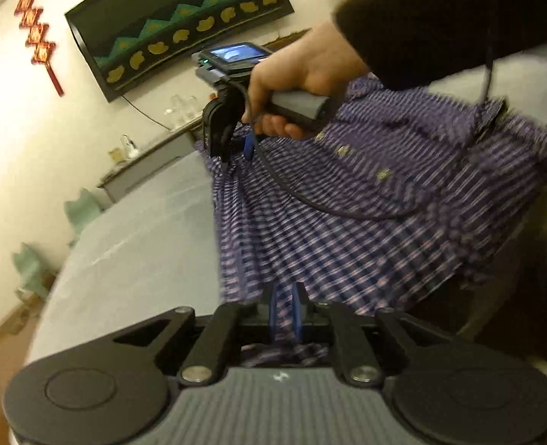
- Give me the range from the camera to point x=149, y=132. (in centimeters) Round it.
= 173
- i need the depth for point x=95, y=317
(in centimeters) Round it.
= 33
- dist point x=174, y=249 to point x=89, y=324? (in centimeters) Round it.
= 18
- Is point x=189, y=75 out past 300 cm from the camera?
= no
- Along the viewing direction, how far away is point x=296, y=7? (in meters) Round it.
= 1.64
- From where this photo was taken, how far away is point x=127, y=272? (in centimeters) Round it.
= 40
